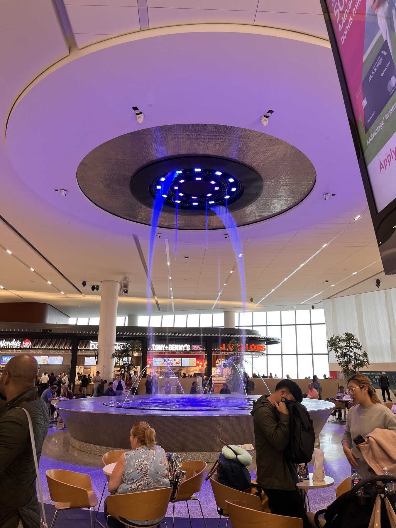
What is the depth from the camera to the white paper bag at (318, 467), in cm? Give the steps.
Edge pixels: (320, 448), (318, 482)
Real span across the line of sight ≈ 30.4 cm
Span in pixels = √((320 - 318)² + (482 - 448)²) = 34 px
Focal length ≈ 380 px
Distance = focal length · real span / span in pixels = 380 · 30.4 / 34 = 339.8 cm
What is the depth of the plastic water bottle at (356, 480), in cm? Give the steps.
Edge pixels: (355, 469), (358, 496)
Real span across the line of sight ≈ 19.3 cm
Span in pixels = √((358 - 355)² + (496 - 469)²) = 27 px
Distance = focal length · real span / span in pixels = 380 · 19.3 / 27 = 271.6 cm
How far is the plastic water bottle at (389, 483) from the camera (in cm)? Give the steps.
Edge pixels: (385, 466), (391, 492)
Real span across the line of sight ≈ 12.4 cm
Span in pixels = √((391 - 385)² + (492 - 466)²) = 27 px
Distance = focal length · real span / span in pixels = 380 · 12.4 / 27 = 174.5 cm
